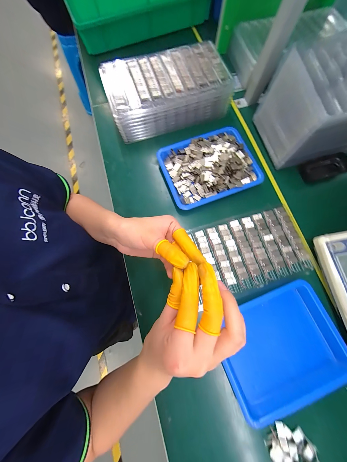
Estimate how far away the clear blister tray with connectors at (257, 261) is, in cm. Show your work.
Opposite edges: (214, 270), (297, 231)
Real size ≈ 20.0 cm
Apparent size = sqrt((297 - 214)^2 + (270 - 231)^2) = 92 px
Focal length ≈ 160 px
Depth = focal length * real size / apparent size = 160 * 20.0 / 92 = 34.8 cm
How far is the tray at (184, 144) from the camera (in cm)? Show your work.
Opposite edges: (166, 182), (250, 152)
Real size ≈ 21.9 cm
Apparent size = sqrt((250 - 166)^2 + (182 - 152)^2) = 89 px
Depth = focal length * real size / apparent size = 160 * 21.9 / 89 = 39.4 cm
